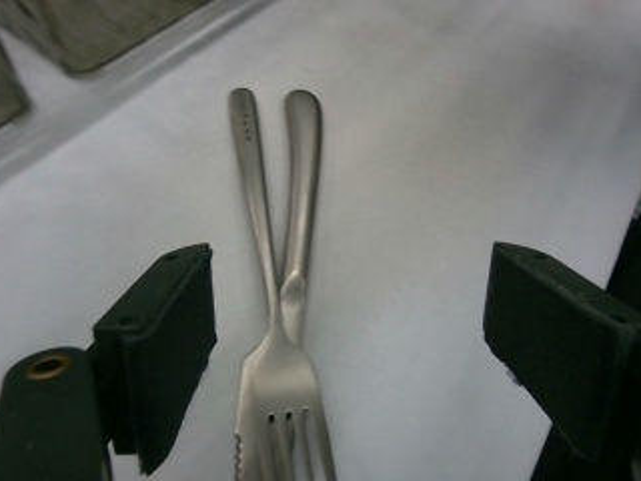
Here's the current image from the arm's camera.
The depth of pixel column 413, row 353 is 17.3 centimeters.
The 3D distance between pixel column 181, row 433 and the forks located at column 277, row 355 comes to 4.1 centimeters.
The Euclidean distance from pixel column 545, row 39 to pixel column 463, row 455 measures 27.7 centimeters.
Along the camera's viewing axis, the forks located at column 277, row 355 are 16.1 centimeters out.
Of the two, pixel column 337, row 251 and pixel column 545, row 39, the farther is pixel column 545, row 39.
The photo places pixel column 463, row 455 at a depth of 15.8 centimeters.
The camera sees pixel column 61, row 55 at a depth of 19.8 centimeters.
